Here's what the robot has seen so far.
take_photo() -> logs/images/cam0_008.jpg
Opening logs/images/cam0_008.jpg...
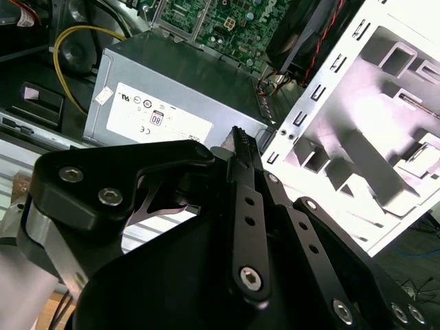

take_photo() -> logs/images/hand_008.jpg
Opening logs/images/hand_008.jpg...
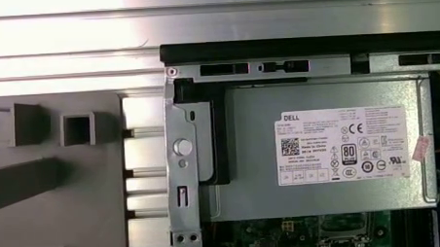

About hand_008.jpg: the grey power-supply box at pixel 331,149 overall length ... 11.1 cm
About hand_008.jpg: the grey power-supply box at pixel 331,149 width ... 7.8 cm
